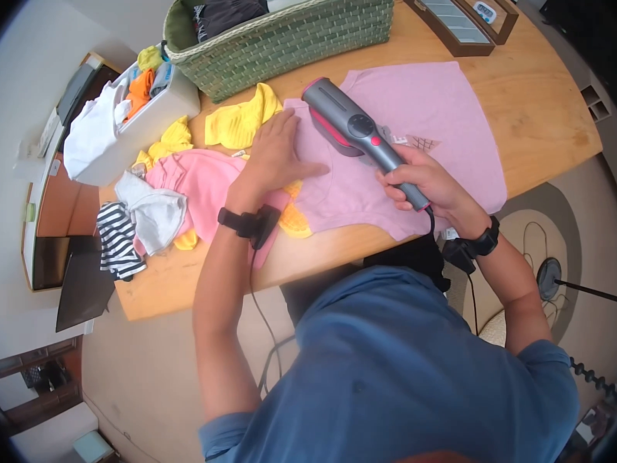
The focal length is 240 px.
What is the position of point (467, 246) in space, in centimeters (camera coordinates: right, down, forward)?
(23.8, 2.2, 29.9)

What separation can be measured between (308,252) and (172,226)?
0.858 feet

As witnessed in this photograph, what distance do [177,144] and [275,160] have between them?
0.813 ft

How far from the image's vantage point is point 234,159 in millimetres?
395

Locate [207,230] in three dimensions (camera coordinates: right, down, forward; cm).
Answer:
(-18.0, -0.2, 40.1)

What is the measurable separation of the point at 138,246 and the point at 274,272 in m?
0.30

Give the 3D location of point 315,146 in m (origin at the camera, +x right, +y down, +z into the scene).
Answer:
(0.012, -0.145, 0.389)

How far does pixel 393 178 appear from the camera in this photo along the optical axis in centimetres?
28.1

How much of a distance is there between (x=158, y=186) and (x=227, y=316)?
28.6 cm

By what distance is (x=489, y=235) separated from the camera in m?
0.27

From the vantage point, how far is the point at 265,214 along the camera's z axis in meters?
0.35

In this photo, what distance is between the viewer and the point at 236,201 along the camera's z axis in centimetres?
31.7

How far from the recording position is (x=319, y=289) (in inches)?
22.69

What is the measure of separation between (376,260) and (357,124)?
456mm

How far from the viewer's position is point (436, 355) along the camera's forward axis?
0.670 ft

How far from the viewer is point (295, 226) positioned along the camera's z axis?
39.6 centimetres

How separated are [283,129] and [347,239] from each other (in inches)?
8.22

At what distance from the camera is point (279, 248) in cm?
39.7
